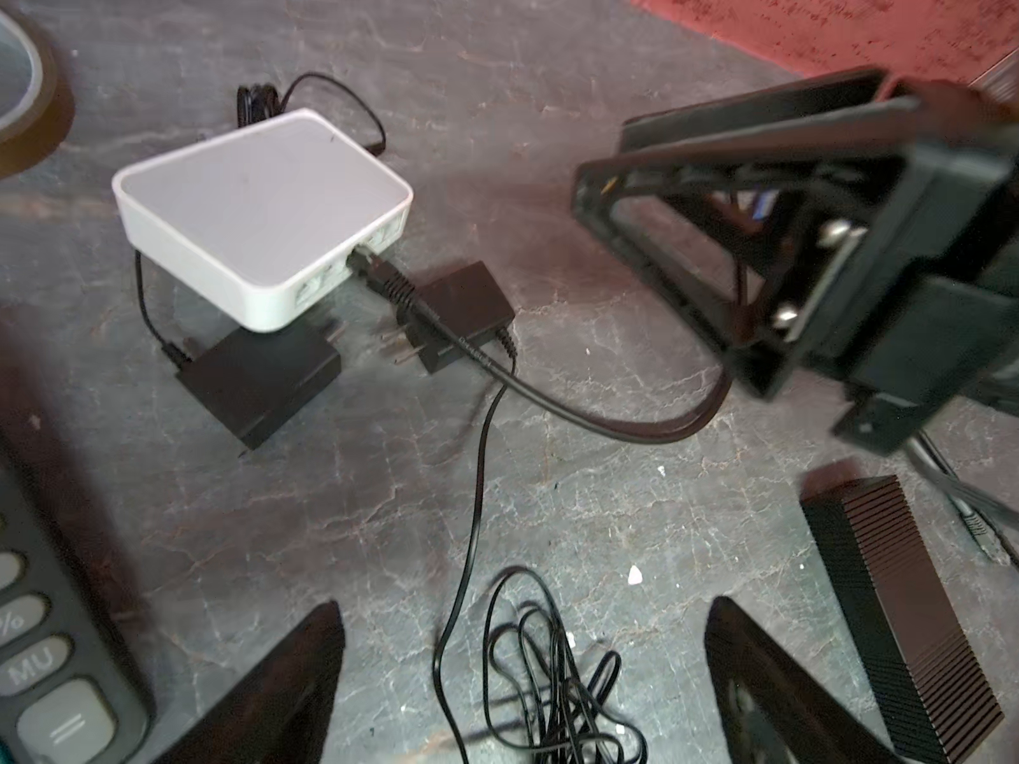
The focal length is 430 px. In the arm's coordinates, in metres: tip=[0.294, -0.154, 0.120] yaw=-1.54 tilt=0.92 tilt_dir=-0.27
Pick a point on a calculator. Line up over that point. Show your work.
Calculator: at (29, 680)
Spot straight below the gripper: (427, 600)
Gap right in the image ≈ -0.120 m
Gap up in the image ≈ -0.016 m
Image right, in the arm's axes = (cos(yaw), sin(yaw)) = (cos(-1.54), sin(-1.54)) = (0.031, -1.000)
Image up, in the arm's axes = (-sin(yaw), cos(yaw)) = (1.000, 0.031)
Move = gap right × image right + gap up × image up = -0.120 × (0.031, -1.000) + (-0.016) × (1.000, 0.031) = (-0.020, 0.120) m
New position = tip + move = (0.294, -0.154) + (-0.020, 0.120) = (0.274, -0.034) m
Length of the move = √((-0.020)² + 0.120²) = 0.122 m
Lined up to begin with (within 0.02 m)? 0.122 ≥ 0.02, so no
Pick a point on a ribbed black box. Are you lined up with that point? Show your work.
Ribbed black box: at (938, 704)
Spot straight below the gripper: (427, 600)
Gap right in the image ≈ 0.289 m
Gap up in the image ≈ -0.056 m
Image right, in the arm's axes = (cos(yaw), sin(yaw)) = (cos(-1.54), sin(-1.54)) = (0.031, -1.000)
Image up, in the arm's axes = (-sin(yaw), cos(yaw)) = (1.000, 0.031)
Move = gap right × image right + gap up × image up = 0.289 × (0.031, -1.000) + (-0.056) × (1.000, 0.031) = (-0.047, -0.291) m
New position = tip + move = (0.294, -0.154) + (-0.047, -0.291) = (0.247, -0.445) m
Length of the move = √((-0.047)² + (-0.291)²) = 0.295 m
Lined up (within 0.02 m)? 0.295 ≥ 0.02, so no
